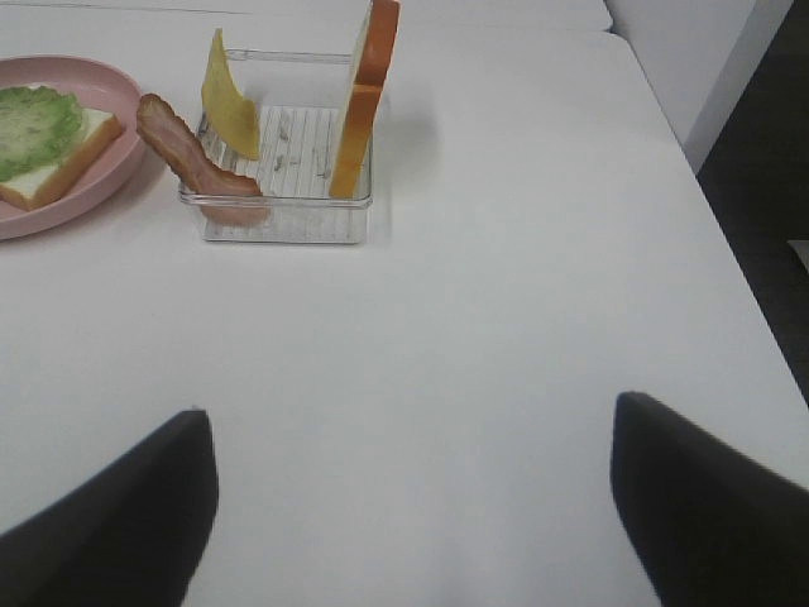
Along the direction of approach, how far does the crust located at (57, 183) lie ahead of the tips?
1: 150.0 cm
2: 74.7 cm
3: 37.2 cm

3

Exercise: find the lateral displacement from the fingertips to the crust located at (57, 183).
1: 25.0 cm to the right
2: 25.0 cm to the left

2

